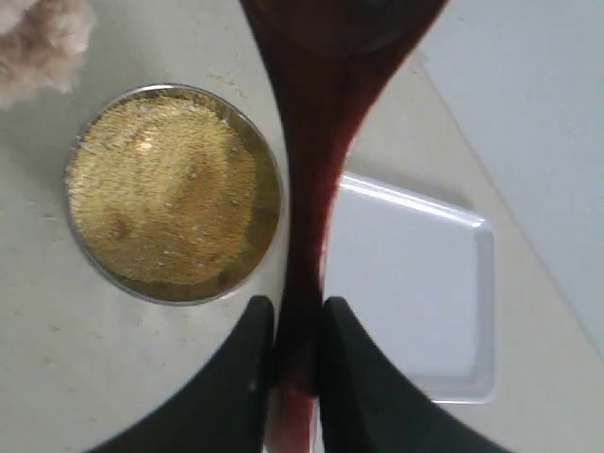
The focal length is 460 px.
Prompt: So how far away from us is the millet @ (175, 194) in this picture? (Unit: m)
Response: 0.310

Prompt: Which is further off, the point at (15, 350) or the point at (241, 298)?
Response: point at (241, 298)

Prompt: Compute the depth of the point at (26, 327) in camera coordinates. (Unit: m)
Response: 0.293

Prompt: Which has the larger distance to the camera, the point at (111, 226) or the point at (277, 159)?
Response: point at (277, 159)

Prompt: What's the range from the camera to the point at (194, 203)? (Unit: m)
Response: 0.318

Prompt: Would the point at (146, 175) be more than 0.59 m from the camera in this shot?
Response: no

